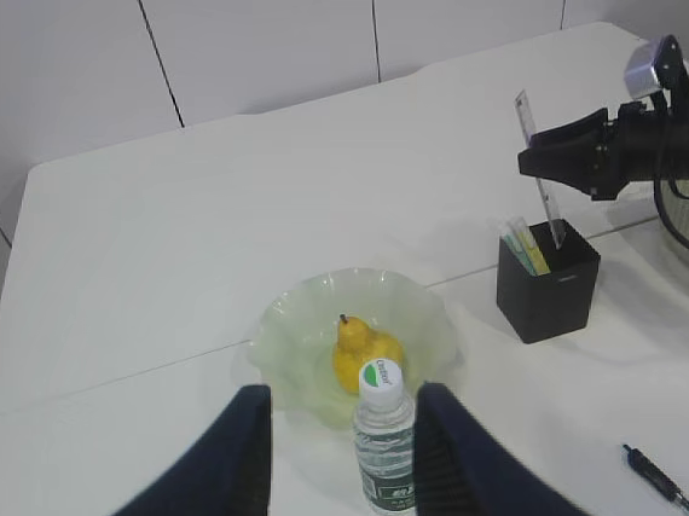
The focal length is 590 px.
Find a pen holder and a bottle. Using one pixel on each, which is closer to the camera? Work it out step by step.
Pen holder: pixel (549, 305), depth ≈ 61.4 cm
Bottle: pixel (384, 416), depth ≈ 43.4 cm
Comparison: 43.4 < 61.4
Answer: bottle
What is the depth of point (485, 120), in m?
1.017
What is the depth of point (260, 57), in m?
1.113
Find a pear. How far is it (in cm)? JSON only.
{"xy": [360, 343], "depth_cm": 58.9}
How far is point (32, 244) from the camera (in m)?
0.935
